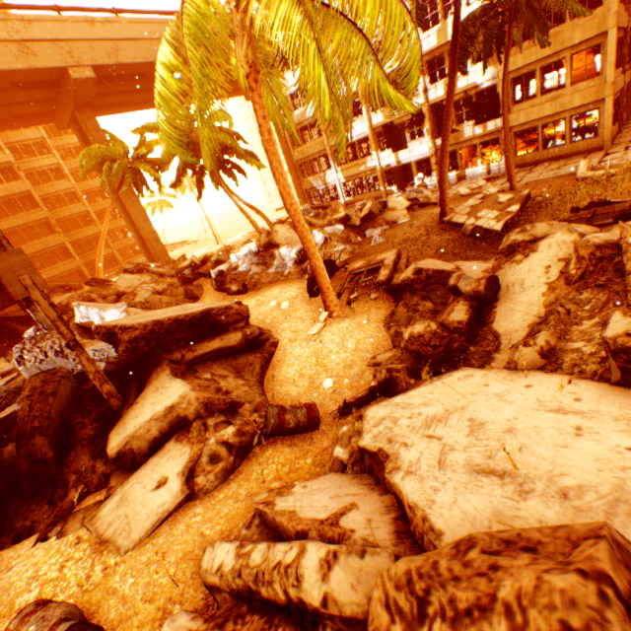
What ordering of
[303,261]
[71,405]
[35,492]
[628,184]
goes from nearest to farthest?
1. [35,492]
2. [71,405]
3. [628,184]
4. [303,261]

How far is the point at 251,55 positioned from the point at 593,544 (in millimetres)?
6784

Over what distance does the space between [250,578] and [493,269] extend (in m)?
6.89

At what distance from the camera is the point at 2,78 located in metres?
21.6

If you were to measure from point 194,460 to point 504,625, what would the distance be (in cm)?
484

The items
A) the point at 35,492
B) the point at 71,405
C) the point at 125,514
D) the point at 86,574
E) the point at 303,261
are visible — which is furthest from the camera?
the point at 303,261

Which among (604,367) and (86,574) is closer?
(604,367)

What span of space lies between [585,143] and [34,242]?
5041 centimetres

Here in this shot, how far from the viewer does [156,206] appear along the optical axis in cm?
5734

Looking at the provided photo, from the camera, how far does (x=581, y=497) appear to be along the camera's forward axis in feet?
7.85

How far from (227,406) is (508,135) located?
1534cm

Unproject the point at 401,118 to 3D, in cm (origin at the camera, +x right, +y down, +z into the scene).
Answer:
(675, -1538, 2467)

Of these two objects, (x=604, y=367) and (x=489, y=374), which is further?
(x=489, y=374)

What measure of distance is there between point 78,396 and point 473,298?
8.68 meters

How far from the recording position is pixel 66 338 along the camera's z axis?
5270 mm

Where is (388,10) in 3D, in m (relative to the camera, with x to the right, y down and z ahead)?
(1.14, -4.76, 4.92)

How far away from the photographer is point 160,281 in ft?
55.3

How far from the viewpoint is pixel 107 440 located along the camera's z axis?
20.4ft

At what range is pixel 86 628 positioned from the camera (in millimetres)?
3123

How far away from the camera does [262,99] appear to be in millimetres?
5508

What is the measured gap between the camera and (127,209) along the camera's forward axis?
30.5 meters

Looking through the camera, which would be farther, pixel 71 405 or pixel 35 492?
pixel 71 405

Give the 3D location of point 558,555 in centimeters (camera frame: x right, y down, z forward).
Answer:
(107, 106, 139)
